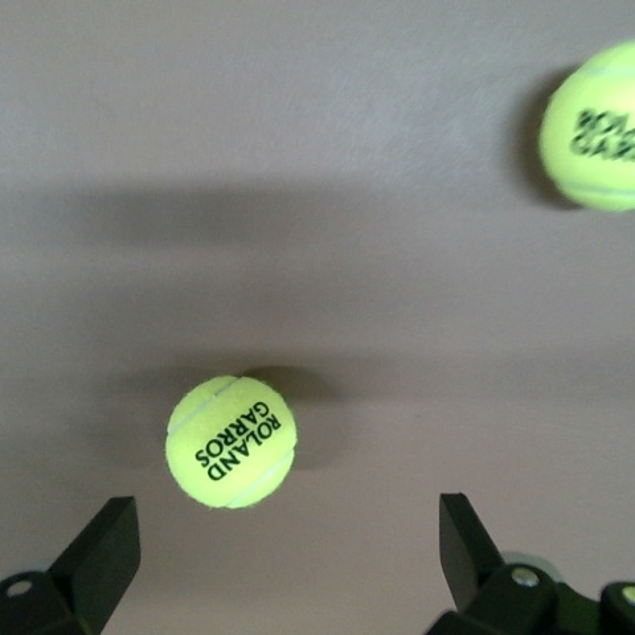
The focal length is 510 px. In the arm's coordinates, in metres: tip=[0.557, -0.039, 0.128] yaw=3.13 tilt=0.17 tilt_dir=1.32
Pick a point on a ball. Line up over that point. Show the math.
Ball: pixel (633, 126)
Where the gripper would land: (310, 360)
Offset right in the picture: about 0.132 m
Offset up in the picture: about 0.120 m
Picture right, in the arm's axes = (cos(yaw), sin(yaw)) = (cos(3.13), sin(3.13)) = (-1.000, 0.012)
Picture up, in the arm's axes = (-sin(yaw), cos(yaw)) = (-0.012, -1.000)
Move = offset right * picture right + offset up * picture up = 0.132 * (-1.000, 0.012) + 0.120 * (-0.012, -1.000) = (-0.133, -0.118) m
Target = tip + move = (0.557, -0.039) + (-0.133, -0.118) = (0.424, -0.157) m
Length of the move = sqrt((-0.133)^2 + (-0.118)^2) = 0.178 m
Already lined up (within 0.02 m)? 0.178 >= 0.02, so no
